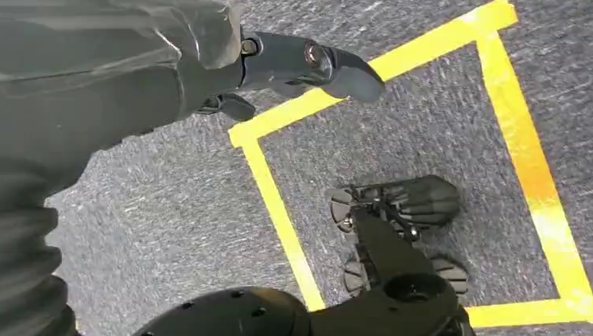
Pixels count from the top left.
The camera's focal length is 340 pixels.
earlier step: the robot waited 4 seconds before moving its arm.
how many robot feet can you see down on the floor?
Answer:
two
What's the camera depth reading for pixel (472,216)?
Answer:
around 45.7cm
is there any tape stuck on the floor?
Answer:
yes, there is
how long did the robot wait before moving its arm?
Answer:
4 seconds
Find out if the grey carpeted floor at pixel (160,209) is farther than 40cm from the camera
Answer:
yes
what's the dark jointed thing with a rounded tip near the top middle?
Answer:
it's a finger of the robot's hand.
